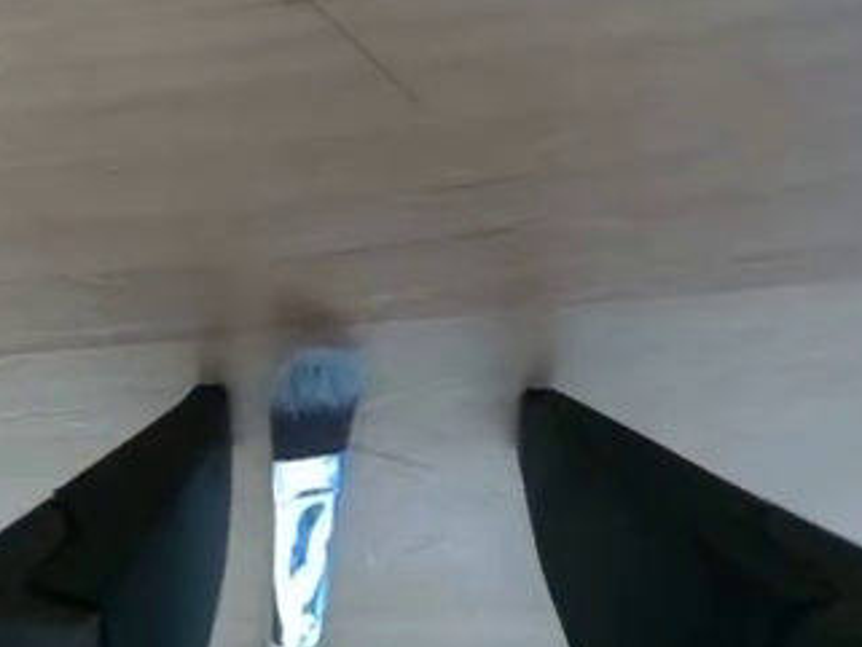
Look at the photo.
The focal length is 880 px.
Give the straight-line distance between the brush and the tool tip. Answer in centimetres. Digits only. 1.7
